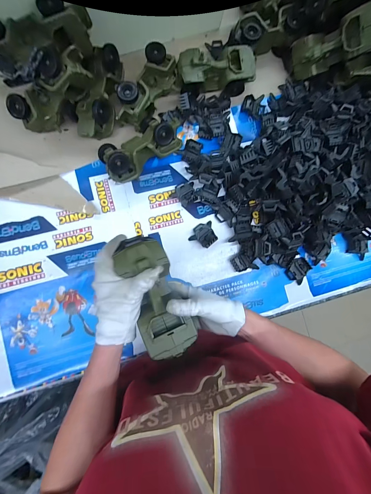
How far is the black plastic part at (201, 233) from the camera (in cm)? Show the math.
Endpoints: (188, 240), (213, 230)
Actual size ≈ 6.3 cm
Size in the image = √((213 − 188)² + (240 − 230)²) = 27 px
Focal length ≈ 240 px
Depth = focal length × actual size / size in the image = 240 × 6.3 / 27 = 56.0 cm
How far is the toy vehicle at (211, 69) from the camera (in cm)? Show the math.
Endpoints: (177, 69), (255, 69)
Actual size ≈ 18.6 cm
Size in the image = 255 − 177 = 78 px
Depth = focal length × actual size / size in the image = 240 × 18.6 / 78 = 57.2 cm
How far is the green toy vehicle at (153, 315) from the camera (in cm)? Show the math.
Endpoints: (130, 237), (178, 356)
Actual size ≈ 20.0 cm
Size in the image = √((178 − 130)² + (356 − 237)²) = 128 px
Depth = focal length × actual size / size in the image = 240 × 20.0 / 128 = 37.5 cm
